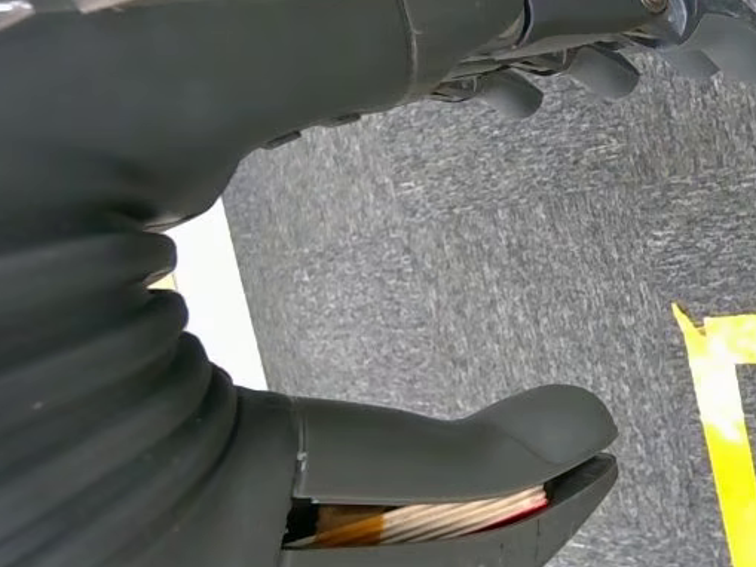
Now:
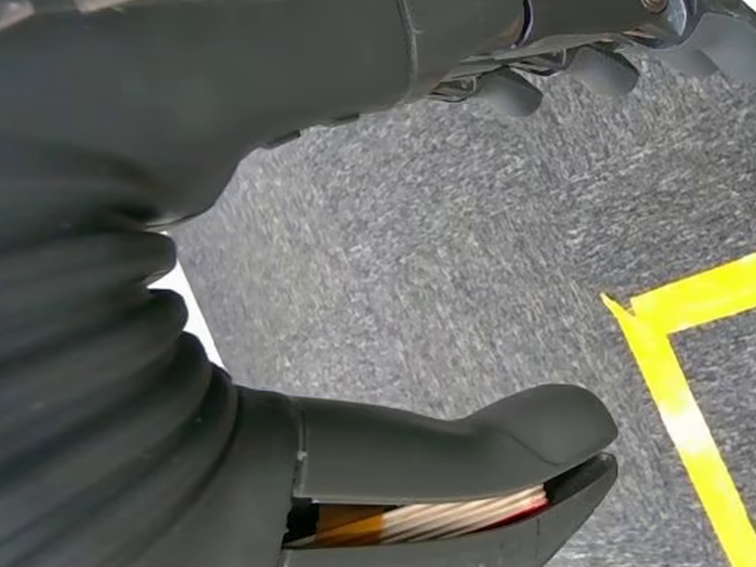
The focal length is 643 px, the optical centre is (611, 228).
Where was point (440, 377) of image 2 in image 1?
[470, 337]
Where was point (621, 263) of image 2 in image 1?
[704, 279]
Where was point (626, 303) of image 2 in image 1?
[697, 320]
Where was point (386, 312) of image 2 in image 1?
[426, 257]
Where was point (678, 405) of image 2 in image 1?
[725, 434]
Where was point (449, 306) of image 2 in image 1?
[497, 270]
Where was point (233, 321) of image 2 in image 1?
[256, 220]
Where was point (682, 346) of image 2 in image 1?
[749, 380]
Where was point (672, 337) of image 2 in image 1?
[740, 368]
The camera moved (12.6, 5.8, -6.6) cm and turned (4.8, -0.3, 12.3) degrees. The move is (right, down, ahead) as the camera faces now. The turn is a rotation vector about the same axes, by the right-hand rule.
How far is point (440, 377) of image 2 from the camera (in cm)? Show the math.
In image 1: (470, 337)
Lens distortion: small
Without the rotation = (470, 337) rotated by (-4.8, 0.3, -12.3) degrees = (504, 421)
Shift in x = 504 - 440 = 64 px
Pixels from centre = 504 - 611 = -107 px
Depth = (focal length × move right - pixels from centre × move ahead) / shift = (643 × 12.6 - (-107) × (-6.6)) / 64 = (8101.8 - 706.2) / 64 = 7395.6 / 64 = 115.6 cm
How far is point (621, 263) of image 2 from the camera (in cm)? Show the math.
In image 1: (704, 279)
Lens distortion: small
Without the rotation = (704, 279) rotated by (-4.8, 0.3, -12.3) degrees = (723, 312)
Shift in x = 723 - 621 = 102 px
Pixels from centre = 723 - 611 = 112 px
Depth = (focal length × move right - pixels from centre × move ahead) / shift = (643 × 12.6 - 112 × (-6.6)) / 102 = (8101.8 - (-739.2)) / 102 = 8841 / 102 = 86.7 cm
